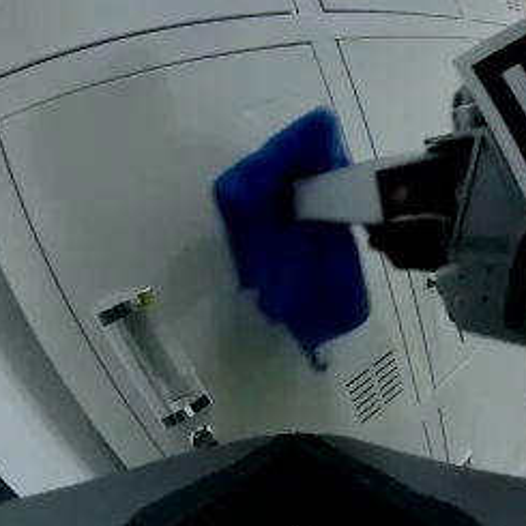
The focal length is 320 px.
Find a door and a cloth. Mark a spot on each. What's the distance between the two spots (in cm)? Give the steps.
Door: at (119, 181), depth ~ 20.0 cm
Cloth: at (290, 252), depth ~ 20.4 cm
Difference across the image ~ 12.7 cm
Depth difference = 20.4 - 20.0 = 0.4 cm
Straight-line distance = sqrt(difference across the image**2 + depth difference**2) = sqrt(12.7**2 + 0.4**2) = 12.7 cm
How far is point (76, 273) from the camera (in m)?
0.191
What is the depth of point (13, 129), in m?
0.163
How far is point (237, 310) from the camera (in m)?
0.248
